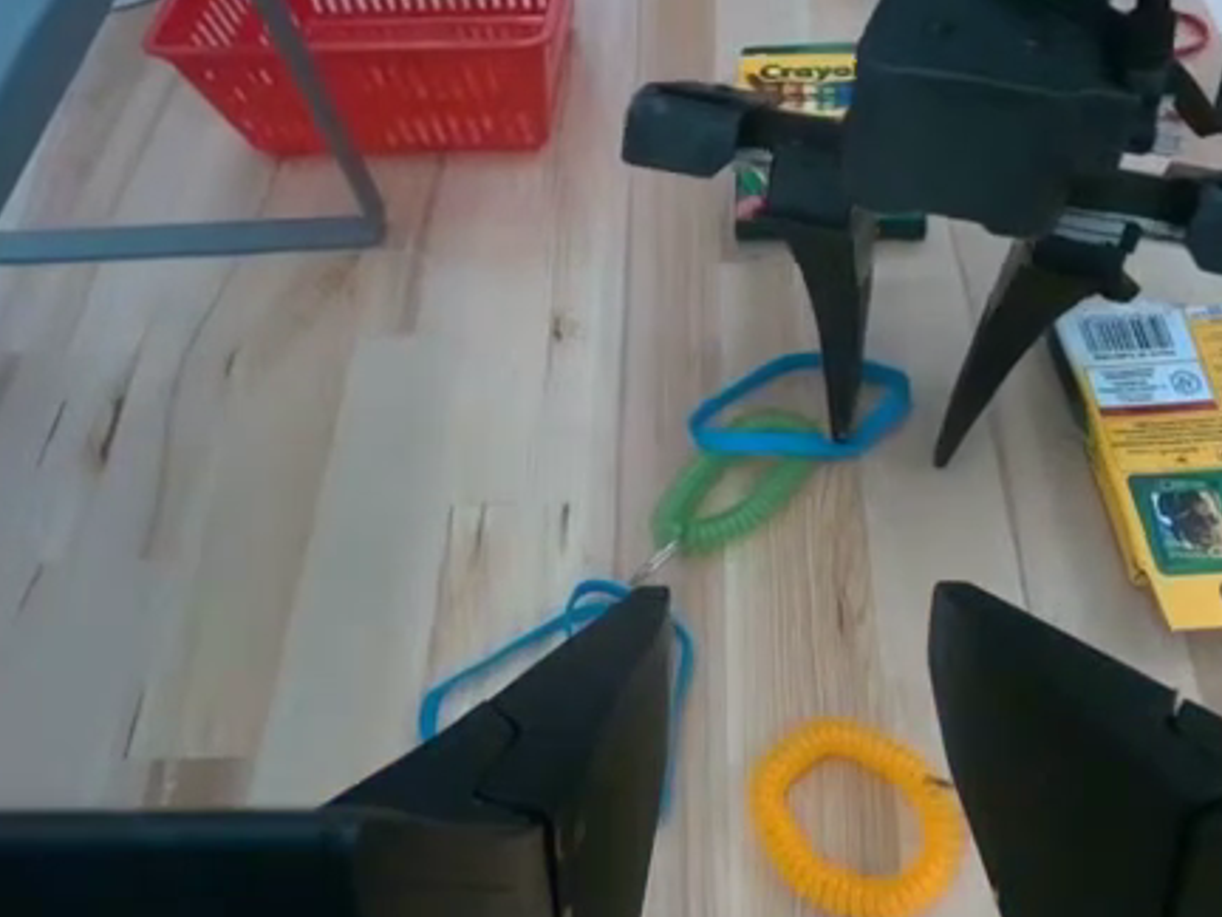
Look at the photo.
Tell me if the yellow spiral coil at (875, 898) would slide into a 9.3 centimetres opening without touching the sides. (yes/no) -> Yes.
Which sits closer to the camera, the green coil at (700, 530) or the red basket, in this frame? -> green coil
